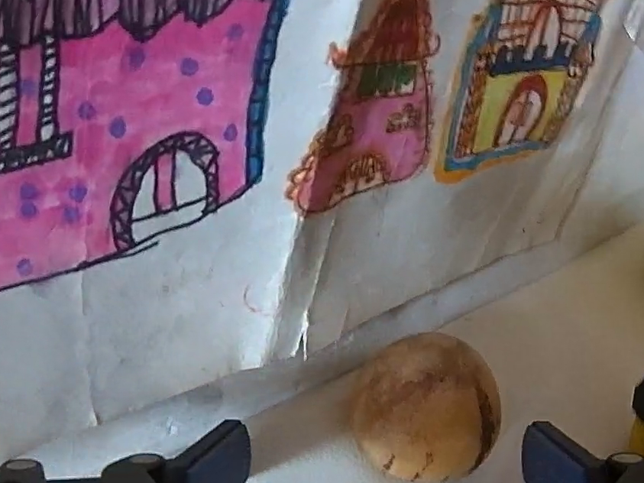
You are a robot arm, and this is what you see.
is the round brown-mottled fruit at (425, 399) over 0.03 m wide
yes

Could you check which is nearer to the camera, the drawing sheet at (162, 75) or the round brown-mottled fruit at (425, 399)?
the drawing sheet

